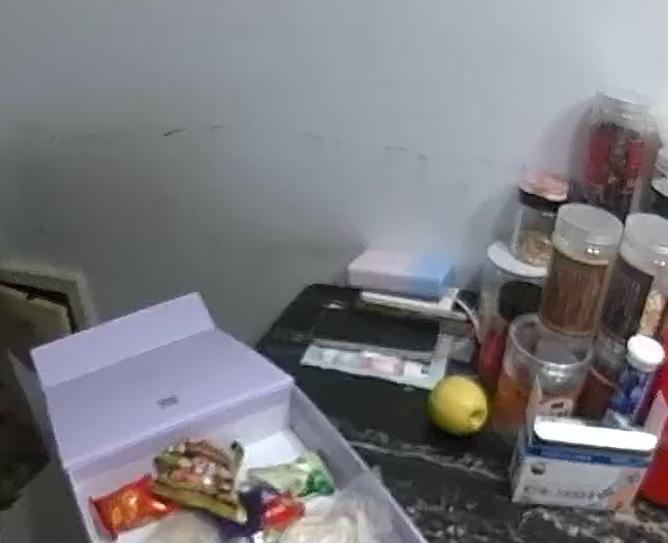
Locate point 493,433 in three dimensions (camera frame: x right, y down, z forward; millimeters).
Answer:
(160, 154, 596)

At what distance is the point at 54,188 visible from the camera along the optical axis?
0.957 meters

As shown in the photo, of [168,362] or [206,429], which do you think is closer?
[206,429]

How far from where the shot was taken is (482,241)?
2.414ft

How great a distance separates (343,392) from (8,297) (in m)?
0.774

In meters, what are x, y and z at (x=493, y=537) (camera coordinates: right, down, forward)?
(0.140, 0.218, 0.488)

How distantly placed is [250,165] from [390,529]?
507mm

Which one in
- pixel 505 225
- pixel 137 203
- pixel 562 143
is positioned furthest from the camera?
pixel 137 203

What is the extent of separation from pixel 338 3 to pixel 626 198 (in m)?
0.364

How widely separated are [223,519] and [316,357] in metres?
0.252

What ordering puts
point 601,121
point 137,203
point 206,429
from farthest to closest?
point 137,203 > point 601,121 > point 206,429

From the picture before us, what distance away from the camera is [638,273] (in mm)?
481

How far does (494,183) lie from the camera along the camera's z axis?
69.6cm

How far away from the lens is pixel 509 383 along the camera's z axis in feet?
1.855

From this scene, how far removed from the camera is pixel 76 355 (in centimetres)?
69.1

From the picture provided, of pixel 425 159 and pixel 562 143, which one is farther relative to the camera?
pixel 425 159

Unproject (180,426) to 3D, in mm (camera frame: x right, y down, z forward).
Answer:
(-134, 132, 523)

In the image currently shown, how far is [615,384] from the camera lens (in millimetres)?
522

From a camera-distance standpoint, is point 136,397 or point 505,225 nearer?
point 136,397

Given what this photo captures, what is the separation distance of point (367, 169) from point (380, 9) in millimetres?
196

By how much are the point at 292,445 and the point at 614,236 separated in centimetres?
34.7

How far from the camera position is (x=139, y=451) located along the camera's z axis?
0.506m

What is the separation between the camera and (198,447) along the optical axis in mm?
496
